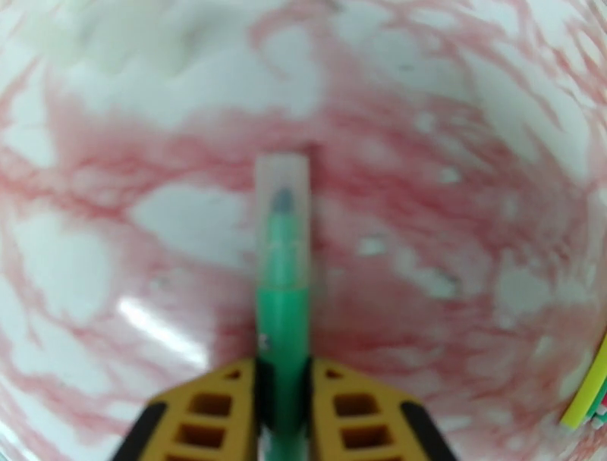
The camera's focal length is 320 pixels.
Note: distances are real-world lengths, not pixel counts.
Pixel (74, 48) and pixel (128, 39) are 3.1 centimetres apart.
Measured from the camera, pixel (269, 252) is 8.2 centimetres away.
The camera depth at pixel (441, 231) is 9.4 centimetres.
The 3D distance between pixel (269, 252) and pixel (441, 231) comes to 5.6 centimetres.
The estimated depth of pixel (478, 327) from the camera is 9.3 centimetres.
Pixel (68, 172) and pixel (478, 327) are 16.3 centimetres apart.
In camera coordinates, pixel (68, 172) has a depth of 9.7 centimetres.
